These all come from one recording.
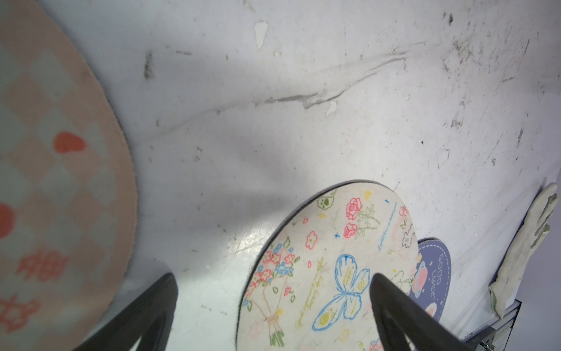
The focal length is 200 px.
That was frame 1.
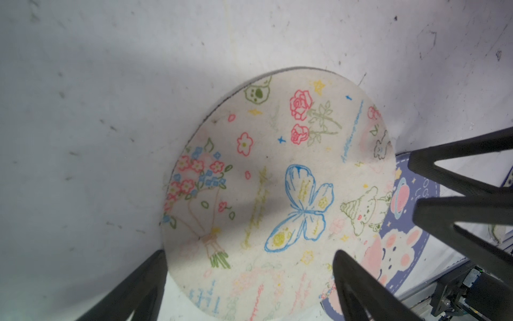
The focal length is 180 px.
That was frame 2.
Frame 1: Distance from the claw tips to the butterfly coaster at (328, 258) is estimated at 0.060 meters.
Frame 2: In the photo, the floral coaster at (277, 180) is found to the right of the gripper.
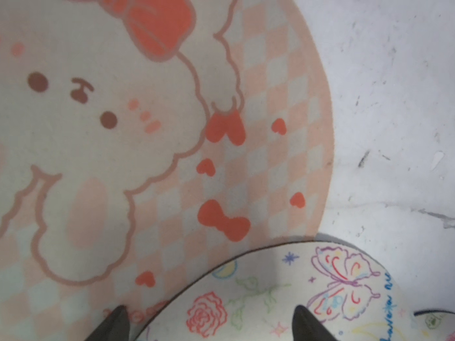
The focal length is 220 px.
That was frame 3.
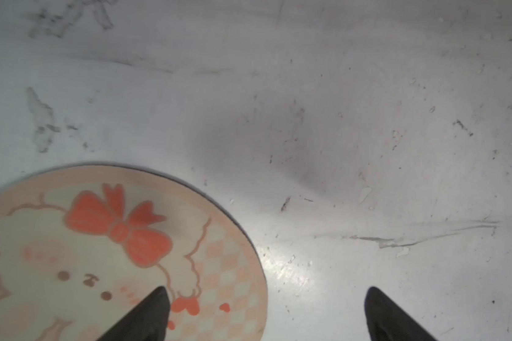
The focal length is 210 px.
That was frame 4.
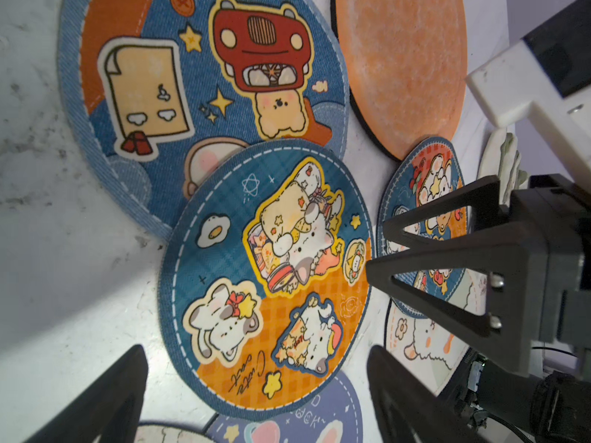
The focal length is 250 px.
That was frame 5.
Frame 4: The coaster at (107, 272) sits 0.098 meters from the gripper's fingertips.
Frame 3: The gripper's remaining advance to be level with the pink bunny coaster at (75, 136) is 0.018 meters.
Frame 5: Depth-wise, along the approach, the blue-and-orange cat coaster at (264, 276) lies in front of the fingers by 0.072 meters.
